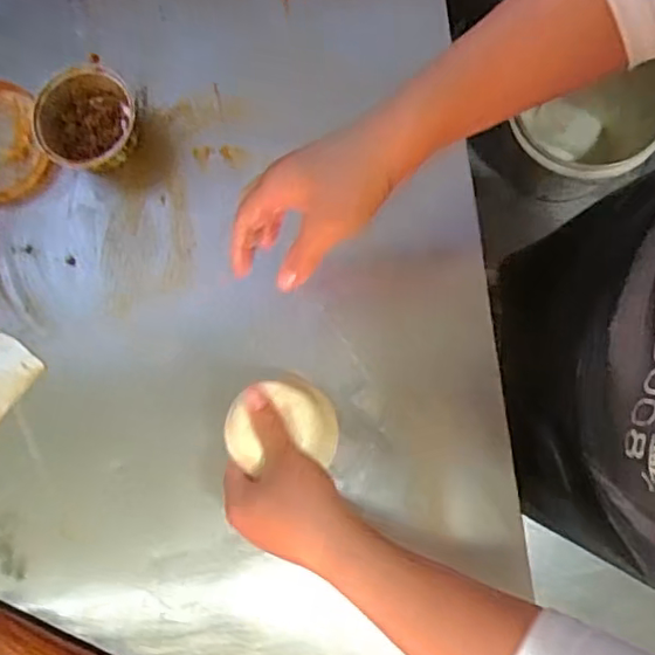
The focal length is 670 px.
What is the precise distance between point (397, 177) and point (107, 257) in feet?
0.90

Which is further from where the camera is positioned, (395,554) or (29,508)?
(29,508)

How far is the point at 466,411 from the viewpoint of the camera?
2.360 ft

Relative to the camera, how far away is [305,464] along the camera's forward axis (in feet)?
1.31

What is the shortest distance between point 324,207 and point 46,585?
36.3cm

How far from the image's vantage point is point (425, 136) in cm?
36.0

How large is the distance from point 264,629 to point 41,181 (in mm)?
392

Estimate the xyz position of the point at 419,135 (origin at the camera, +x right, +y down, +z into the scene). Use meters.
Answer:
(0.049, -0.104, 0.360)

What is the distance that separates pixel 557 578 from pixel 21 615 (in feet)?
3.20

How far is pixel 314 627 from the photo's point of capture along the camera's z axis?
0.51 metres

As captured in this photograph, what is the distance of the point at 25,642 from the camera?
45.1 centimetres

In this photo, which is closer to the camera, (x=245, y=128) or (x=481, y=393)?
(x=245, y=128)

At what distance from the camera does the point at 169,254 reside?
1.783ft

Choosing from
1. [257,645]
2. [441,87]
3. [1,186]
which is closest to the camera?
[441,87]

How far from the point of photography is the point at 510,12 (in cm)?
33.2

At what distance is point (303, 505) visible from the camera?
380 mm

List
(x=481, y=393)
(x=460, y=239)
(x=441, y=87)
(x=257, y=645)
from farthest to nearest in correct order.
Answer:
(x=481, y=393) > (x=460, y=239) > (x=257, y=645) > (x=441, y=87)

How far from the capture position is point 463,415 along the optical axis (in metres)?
0.72

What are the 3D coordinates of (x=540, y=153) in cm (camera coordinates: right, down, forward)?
(15.3, -12.4, 47.7)

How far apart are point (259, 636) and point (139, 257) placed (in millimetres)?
308

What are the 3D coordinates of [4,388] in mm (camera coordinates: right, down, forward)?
(-251, 48, 518)

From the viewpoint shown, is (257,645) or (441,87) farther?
(257,645)

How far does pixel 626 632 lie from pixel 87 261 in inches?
42.17
